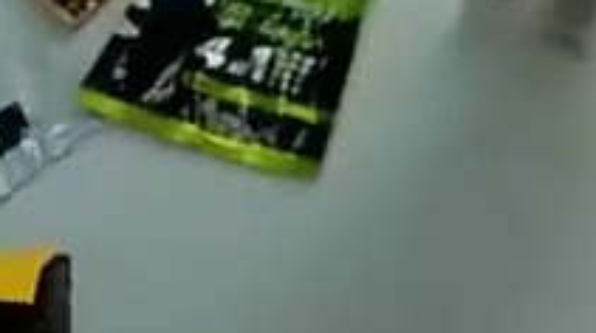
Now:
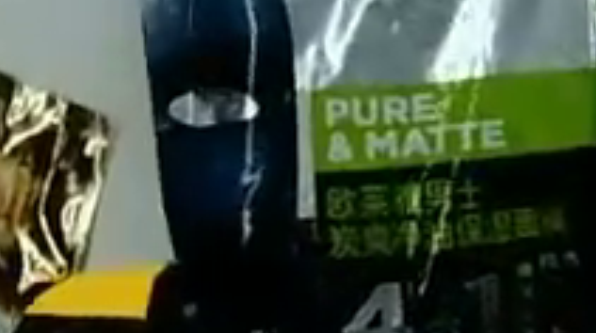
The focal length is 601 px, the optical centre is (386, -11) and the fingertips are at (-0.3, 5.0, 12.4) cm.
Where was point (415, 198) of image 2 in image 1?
[253, 11]
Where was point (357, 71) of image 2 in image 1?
out of view
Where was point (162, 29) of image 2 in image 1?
out of view
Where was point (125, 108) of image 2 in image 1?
out of view
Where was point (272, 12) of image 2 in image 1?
out of view
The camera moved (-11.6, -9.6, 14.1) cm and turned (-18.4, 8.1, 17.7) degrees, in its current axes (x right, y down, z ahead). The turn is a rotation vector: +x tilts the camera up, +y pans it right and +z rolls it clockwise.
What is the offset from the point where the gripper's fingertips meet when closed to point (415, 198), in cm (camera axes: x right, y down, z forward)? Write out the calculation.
Match in image 1: (253, 11)
Lens distortion: small
With the camera's turn undone = (253, 11) rotated by (18.4, -8.1, -17.7) degrees = (139, -130)
Disparity in y = -130 - 198 = -328 px
Pixels from centre = -130 - (-11) = -119 px
Depth = (focal length × move down - pixels from centre × move ahead) / disparity = (601 × (-9.6) - (-119) × 14.1) / (-328) = (-5769.6 - (-1677.9)) / (-328) = -4091.7 / (-328) = 12.5 cm
Right of the camera ≈ 0.6 cm
Down from the camera ≈ 4.5 cm
Offset = (right, down, depth) - fingertips = (0.6, 4.5, 12.5) - (-0.3, 5.0, 12.4) = (0.9, -0.5, 0.1) cm
Between the fingers? yes
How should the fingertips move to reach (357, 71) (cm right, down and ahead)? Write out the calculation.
Match in image 1: out of view, so can't triangulate
Depth ≈ 13.2 cm
Right of the camera = (x - centre x) × depth / focal length = (357 - 386) × 13.2 / 601 = -0.6 cm
Down from the camera = (y - centre y) × depth / focal length = (71 - (-11)) × 13.2 / 601 = 1.8 cm
Offset = (right, down, depth) - fingertips = (-0.6, 1.8, 13.2) - (-0.3, 5.0, 12.4) = (-0.3, -3.2, 0.8) cm
Between the fingers? no
